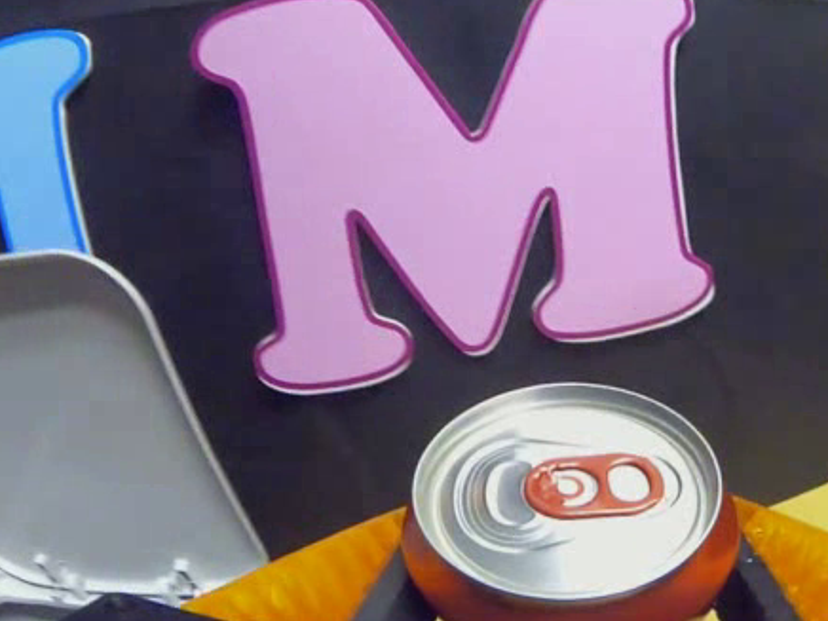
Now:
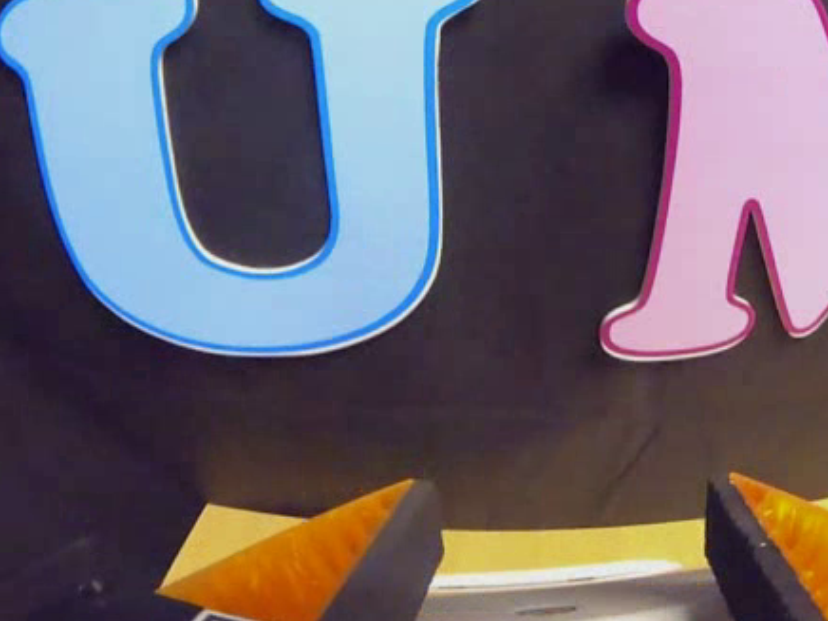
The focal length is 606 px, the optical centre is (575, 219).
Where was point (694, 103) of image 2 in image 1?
[265, 127]
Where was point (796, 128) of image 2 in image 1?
[382, 130]
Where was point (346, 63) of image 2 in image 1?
[4, 144]
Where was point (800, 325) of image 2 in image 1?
[473, 341]
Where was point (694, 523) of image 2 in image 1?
hidden
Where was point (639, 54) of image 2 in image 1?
[217, 92]
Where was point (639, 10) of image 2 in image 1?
[200, 52]
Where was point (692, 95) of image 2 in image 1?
[261, 120]
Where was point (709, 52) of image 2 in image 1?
[269, 76]
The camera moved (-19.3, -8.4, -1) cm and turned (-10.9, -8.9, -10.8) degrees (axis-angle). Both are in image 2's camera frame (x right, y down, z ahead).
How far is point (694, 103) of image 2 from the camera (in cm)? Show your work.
Match in image 1: (265, 127)
Lens distortion: too large to triangulate
Depth by eye: about 36.0 cm
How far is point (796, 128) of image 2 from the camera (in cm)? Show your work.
Match in image 1: (382, 130)
Lens distortion: too large to triangulate
Depth by eye: about 37.5 cm
